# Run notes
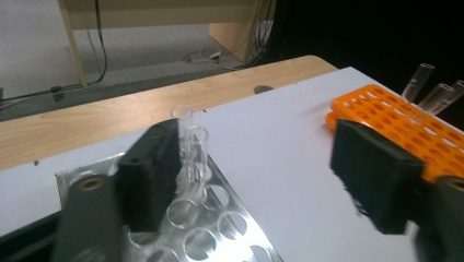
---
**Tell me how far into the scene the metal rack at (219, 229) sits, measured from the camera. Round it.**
15 centimetres.

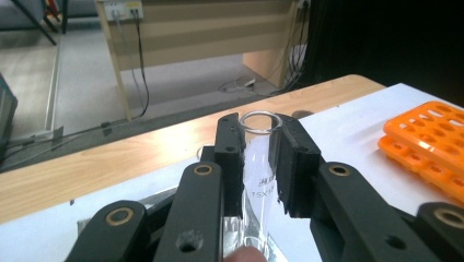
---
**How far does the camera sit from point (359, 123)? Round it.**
37 centimetres.

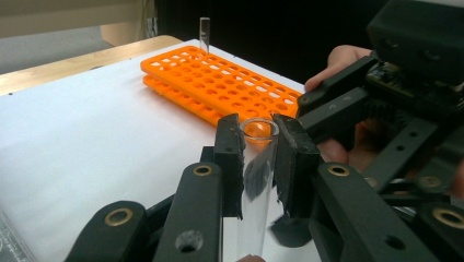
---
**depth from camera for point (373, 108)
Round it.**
14 centimetres.

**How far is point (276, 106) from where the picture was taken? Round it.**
33 centimetres.

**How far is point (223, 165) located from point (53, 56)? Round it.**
218 centimetres.

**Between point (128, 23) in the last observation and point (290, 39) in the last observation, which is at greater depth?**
Point (128, 23) in the last observation.

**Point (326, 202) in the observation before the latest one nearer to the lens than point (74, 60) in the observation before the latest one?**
Yes.

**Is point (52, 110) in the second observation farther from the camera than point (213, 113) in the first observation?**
Yes.

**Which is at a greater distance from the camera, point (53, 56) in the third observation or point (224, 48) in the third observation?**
Point (53, 56) in the third observation.

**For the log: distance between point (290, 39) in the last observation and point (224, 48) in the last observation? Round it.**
41 centimetres.

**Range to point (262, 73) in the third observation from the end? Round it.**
49 centimetres.

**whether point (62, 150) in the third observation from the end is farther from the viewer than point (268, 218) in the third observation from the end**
Yes.

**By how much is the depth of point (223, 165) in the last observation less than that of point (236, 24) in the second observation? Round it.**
140 centimetres.

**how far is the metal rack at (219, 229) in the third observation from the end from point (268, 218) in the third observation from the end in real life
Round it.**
10 centimetres.

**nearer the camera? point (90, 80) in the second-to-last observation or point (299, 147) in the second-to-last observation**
Point (299, 147) in the second-to-last observation.

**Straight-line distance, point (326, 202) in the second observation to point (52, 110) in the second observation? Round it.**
194 centimetres.

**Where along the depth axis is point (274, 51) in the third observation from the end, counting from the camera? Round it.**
143 centimetres.

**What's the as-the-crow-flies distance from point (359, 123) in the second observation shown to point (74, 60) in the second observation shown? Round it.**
266 centimetres.

